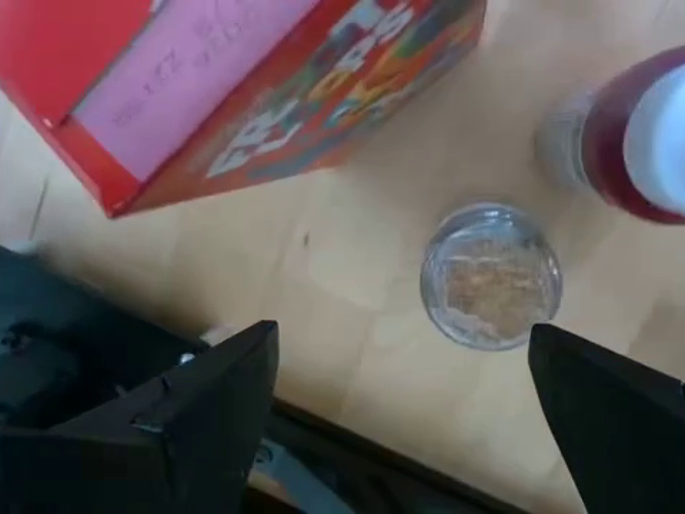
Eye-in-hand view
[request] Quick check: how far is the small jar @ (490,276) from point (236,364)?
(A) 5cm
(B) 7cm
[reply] (B)
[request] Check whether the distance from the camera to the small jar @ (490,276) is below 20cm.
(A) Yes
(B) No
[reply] (A)
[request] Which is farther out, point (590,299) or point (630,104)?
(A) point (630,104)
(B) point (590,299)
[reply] (B)
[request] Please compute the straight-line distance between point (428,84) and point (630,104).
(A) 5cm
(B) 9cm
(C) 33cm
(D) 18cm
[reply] (B)
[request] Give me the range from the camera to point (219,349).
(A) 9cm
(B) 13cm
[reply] (A)
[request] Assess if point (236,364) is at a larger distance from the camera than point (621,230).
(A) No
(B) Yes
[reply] (A)
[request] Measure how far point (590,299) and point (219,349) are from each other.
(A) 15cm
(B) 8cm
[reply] (A)
